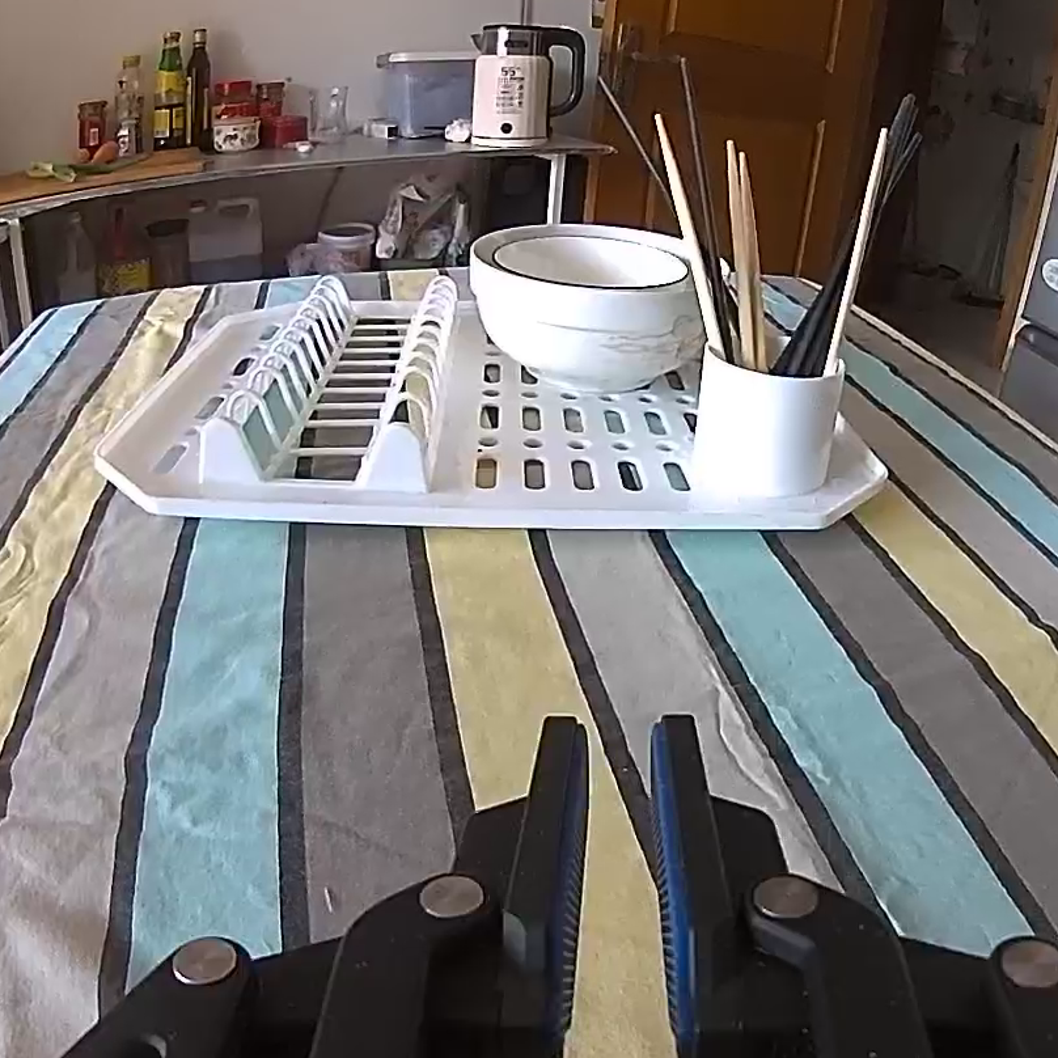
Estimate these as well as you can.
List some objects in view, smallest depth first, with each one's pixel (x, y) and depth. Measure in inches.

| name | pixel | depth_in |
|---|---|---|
| white utensil cup | [758, 436] | 14.2 |
| white bowl | [593, 309] | 16.0 |
| white dish rack | [331, 406] | 16.5 |
| electric kettle | [512, 106] | 51.7 |
| clear plastic container | [224, 237] | 55.2 |
| clear plastic container | [423, 92] | 55.8 |

